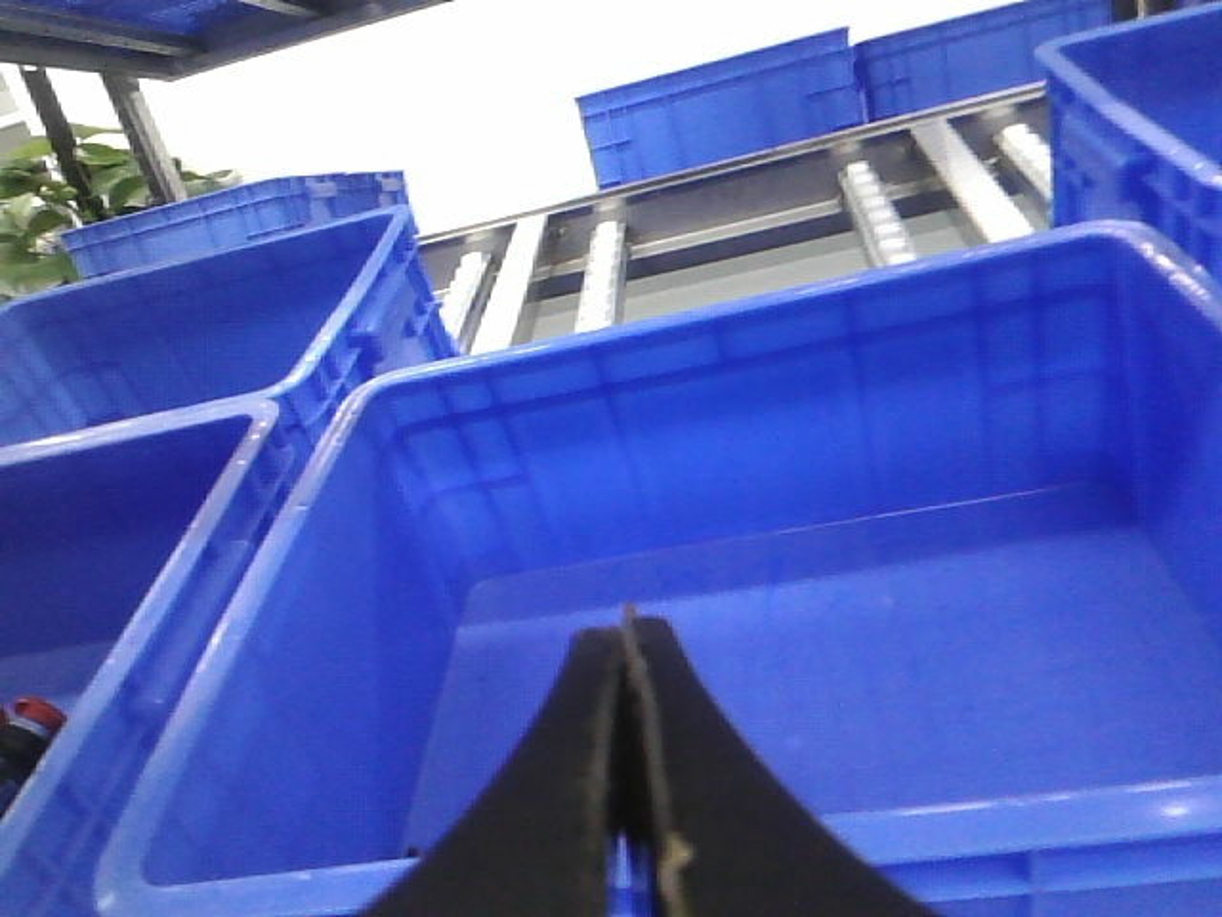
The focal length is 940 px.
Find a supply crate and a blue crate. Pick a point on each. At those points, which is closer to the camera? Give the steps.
Supply crate: at (218, 220), depth ≈ 162.5 cm
Blue crate: at (760, 100), depth ≈ 146.1 cm
Depths: 146.1 < 162.5
Closer: blue crate
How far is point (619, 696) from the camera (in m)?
0.094
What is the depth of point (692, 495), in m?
0.574
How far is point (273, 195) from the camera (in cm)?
159.7
